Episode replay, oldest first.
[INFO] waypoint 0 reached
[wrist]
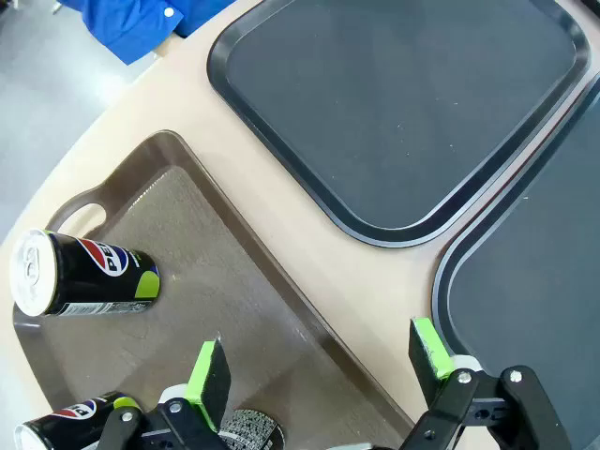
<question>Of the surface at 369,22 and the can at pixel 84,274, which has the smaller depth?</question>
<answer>the can at pixel 84,274</answer>
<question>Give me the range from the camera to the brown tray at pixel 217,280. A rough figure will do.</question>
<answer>roughly 25 cm</answer>
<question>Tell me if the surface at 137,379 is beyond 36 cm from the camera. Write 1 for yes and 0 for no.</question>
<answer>0</answer>
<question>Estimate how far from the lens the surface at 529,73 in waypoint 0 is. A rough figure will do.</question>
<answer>roughly 23 cm</answer>
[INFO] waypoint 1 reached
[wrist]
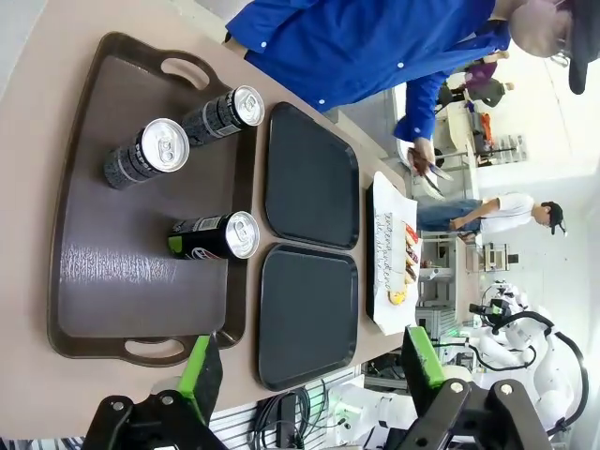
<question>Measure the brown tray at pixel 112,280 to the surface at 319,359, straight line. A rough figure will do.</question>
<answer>roughly 47 cm</answer>
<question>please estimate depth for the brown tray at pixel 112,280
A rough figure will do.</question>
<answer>roughly 35 cm</answer>
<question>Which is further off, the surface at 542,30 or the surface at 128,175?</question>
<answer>the surface at 542,30</answer>
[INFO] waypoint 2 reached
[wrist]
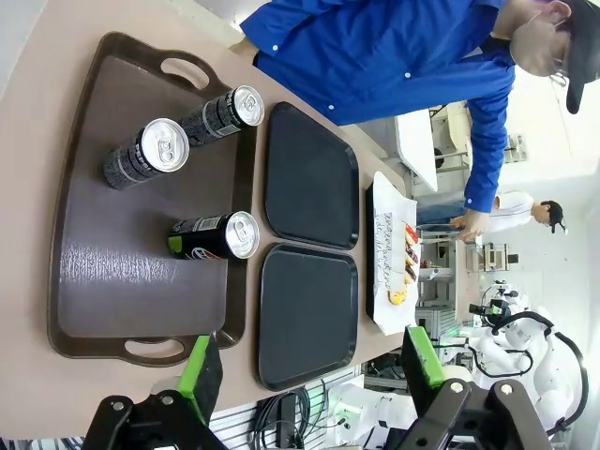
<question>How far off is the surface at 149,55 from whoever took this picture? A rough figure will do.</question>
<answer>roughly 39 cm</answer>
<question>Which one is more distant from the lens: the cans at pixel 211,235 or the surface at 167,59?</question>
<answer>the surface at 167,59</answer>
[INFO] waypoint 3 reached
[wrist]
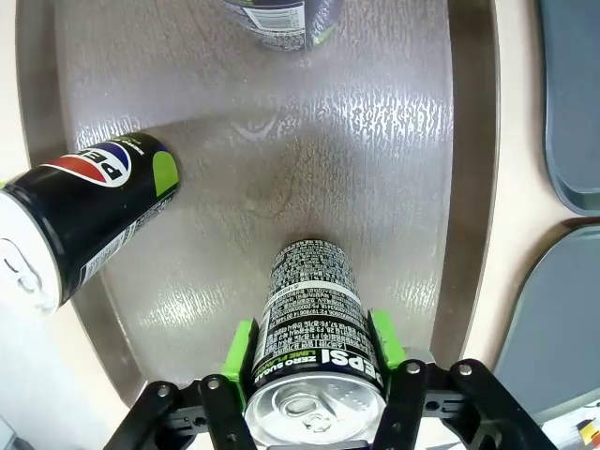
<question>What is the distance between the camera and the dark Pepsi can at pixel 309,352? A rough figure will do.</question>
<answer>roughly 10 cm</answer>
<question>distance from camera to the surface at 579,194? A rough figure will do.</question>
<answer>roughly 19 cm</answer>
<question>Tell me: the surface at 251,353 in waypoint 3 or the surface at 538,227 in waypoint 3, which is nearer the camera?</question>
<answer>the surface at 251,353 in waypoint 3</answer>
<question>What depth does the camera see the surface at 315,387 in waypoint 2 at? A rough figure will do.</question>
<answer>roughly 91 cm</answer>
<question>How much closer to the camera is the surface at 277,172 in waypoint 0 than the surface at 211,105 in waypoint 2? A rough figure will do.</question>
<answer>13 cm</answer>
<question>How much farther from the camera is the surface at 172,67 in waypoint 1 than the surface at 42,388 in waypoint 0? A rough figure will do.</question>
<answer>18 cm</answer>
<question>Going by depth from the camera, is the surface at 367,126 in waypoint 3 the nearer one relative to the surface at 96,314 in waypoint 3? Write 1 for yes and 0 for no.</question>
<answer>1</answer>
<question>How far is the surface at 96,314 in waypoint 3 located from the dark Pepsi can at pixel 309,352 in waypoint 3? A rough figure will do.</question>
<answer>roughly 21 cm</answer>
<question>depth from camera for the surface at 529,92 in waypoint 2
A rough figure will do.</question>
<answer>roughly 361 cm</answer>
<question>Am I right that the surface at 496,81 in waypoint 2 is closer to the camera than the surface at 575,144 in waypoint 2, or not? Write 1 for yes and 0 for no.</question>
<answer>1</answer>
